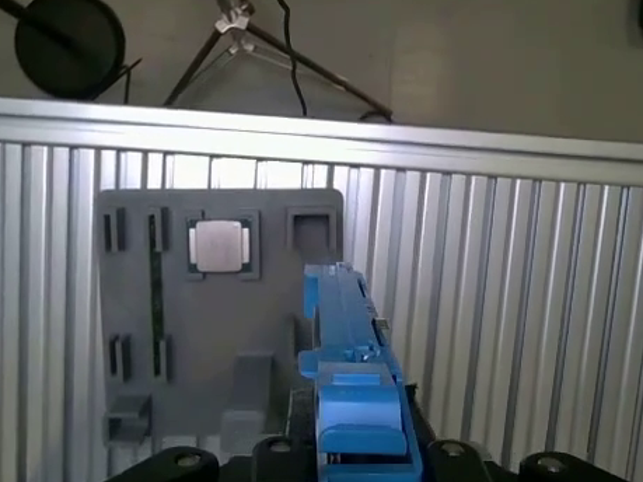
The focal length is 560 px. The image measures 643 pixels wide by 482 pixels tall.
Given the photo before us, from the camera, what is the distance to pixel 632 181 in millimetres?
501

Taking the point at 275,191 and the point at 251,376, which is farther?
the point at 275,191

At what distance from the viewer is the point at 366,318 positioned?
186 mm

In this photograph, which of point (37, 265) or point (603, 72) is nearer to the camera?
point (37, 265)

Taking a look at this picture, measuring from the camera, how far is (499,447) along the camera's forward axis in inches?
20.22

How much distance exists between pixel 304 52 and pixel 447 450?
1.23m

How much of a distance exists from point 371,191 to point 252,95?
79.0 cm

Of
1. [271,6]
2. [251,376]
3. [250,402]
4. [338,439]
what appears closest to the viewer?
[338,439]

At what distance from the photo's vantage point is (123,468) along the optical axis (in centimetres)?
47.9

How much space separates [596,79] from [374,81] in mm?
528

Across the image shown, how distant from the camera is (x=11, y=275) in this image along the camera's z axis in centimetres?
45.8

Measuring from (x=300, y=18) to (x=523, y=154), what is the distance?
2.907 feet

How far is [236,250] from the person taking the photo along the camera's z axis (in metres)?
0.46

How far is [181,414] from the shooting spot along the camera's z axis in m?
0.47

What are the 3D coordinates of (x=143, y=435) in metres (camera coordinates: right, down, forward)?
(-0.148, 0.162, 0.457)

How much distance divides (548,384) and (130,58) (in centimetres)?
108.0

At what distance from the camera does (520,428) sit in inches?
20.21

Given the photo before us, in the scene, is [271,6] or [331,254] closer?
[331,254]

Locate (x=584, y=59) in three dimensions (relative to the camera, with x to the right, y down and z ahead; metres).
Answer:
(0.618, -0.426, 1.314)

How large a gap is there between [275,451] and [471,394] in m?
0.44

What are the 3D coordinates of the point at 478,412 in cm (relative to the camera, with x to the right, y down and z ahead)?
(14.2, 15.6, 50.9)

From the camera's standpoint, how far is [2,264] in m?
0.46

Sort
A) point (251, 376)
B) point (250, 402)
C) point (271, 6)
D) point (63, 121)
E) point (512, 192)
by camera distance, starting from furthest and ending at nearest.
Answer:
1. point (271, 6)
2. point (512, 192)
3. point (63, 121)
4. point (251, 376)
5. point (250, 402)
